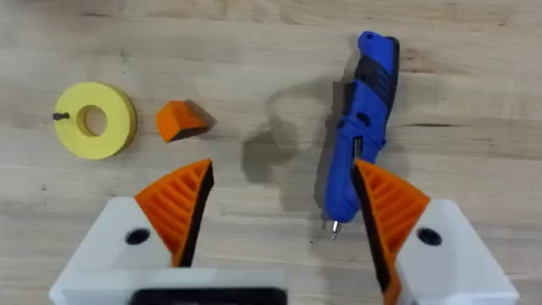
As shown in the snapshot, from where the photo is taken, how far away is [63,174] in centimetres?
38.0

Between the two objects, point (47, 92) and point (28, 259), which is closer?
point (47, 92)

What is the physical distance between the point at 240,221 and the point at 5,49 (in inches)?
13.50

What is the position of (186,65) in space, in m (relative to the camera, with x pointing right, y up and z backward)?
(-0.102, 0.095, -0.359)

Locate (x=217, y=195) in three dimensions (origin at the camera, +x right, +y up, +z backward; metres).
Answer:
(-0.070, -0.058, -0.378)

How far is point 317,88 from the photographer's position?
14.08 inches

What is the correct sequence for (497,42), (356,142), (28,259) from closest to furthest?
(356,142) < (497,42) < (28,259)

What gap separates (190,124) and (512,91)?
1.184 ft

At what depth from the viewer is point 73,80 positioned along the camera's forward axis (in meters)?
0.364

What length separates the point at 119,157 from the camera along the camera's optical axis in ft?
1.230

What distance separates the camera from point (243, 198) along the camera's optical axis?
37.7 centimetres

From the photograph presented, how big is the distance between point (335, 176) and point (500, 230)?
22.4cm

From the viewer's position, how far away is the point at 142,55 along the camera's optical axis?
1.176ft

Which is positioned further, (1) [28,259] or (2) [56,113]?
(1) [28,259]

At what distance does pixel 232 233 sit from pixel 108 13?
29.6 centimetres

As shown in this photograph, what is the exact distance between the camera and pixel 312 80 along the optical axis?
357 mm

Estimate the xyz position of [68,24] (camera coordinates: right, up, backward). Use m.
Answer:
(-0.238, 0.143, -0.356)

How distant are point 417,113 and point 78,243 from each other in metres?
0.447

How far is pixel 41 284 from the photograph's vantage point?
1.314 ft

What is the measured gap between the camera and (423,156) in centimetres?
36.5

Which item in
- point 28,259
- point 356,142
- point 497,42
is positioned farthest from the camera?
point 28,259

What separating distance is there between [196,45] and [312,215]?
0.243 m

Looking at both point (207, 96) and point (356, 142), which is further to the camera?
point (207, 96)
